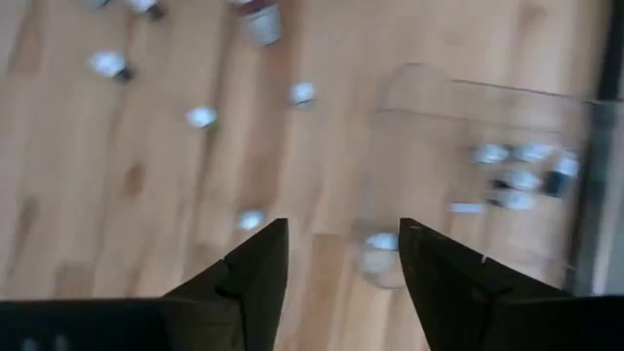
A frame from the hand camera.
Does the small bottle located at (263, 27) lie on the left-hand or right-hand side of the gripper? left
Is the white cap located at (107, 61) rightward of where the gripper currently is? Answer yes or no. No.
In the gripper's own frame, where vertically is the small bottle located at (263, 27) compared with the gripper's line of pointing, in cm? up: 8.3
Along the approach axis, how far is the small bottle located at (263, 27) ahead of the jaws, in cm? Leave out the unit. 22.8
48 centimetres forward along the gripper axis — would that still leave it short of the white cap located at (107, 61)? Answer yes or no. No.
